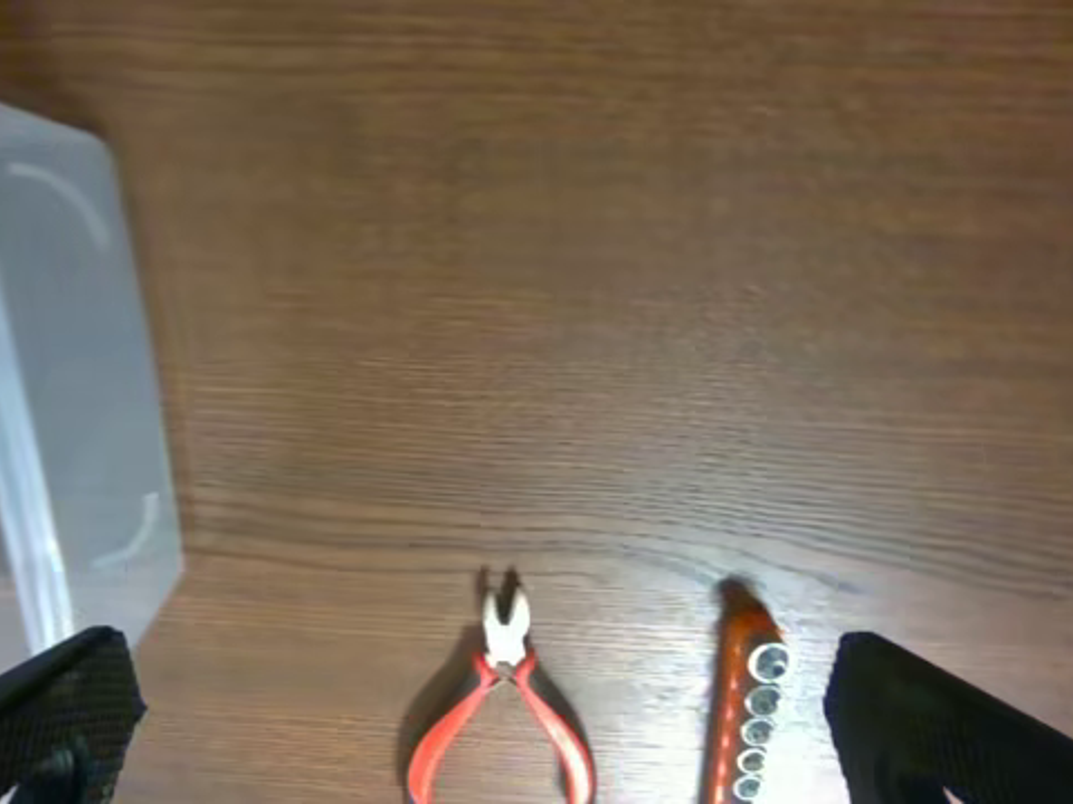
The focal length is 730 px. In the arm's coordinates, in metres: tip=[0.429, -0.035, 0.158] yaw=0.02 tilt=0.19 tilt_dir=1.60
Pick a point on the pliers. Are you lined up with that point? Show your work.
Pliers: at (504, 662)
Going straight down, the gripper lands at: (478, 388)
Offset right in the picture ≈ 0.010 m
Offset up in the picture ≈ -0.106 m
Picture right, in the arm's axes = (cos(yaw), sin(yaw)) = (cos(0.02), sin(0.02)) = (1.000, 0.020)
Picture up, in the arm's axes = (-sin(yaw), cos(yaw)) = (-0.020, 1.000)
Move = offset right × picture right + offset up × picture up = 0.010 × (1.000, 0.020) + (-0.106) × (-0.020, 1.000) = (0.012, -0.106) m
Goal = tip + move = (0.429, -0.035) + (0.012, -0.106) = (0.441, -0.141) m
Length of the move = √(0.012² + (-0.106)²) = 0.107 m
Lined up (within 0.02 m)? 0.107 ≥ 0.02, so no
